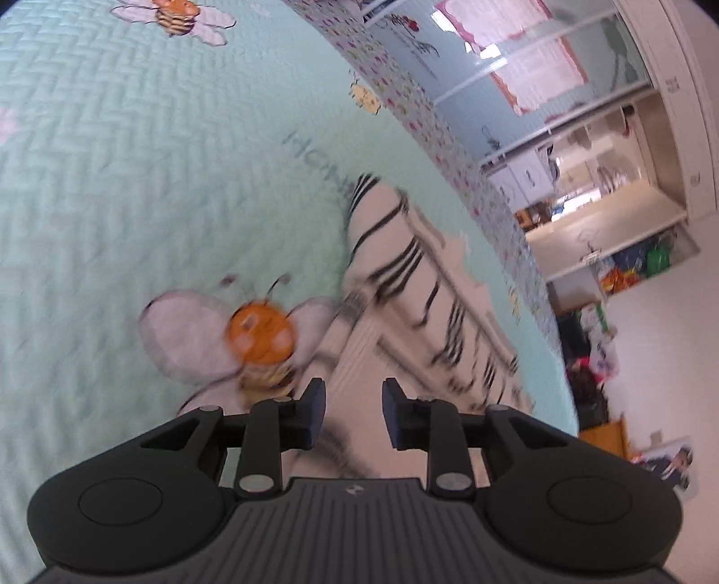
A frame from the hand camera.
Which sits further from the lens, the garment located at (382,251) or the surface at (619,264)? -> surface at (619,264)
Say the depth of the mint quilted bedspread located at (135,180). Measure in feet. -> 0.6
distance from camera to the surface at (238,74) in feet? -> 0.9
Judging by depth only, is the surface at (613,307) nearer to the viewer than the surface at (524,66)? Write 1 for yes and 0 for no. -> 0
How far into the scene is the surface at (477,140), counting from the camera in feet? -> 6.6
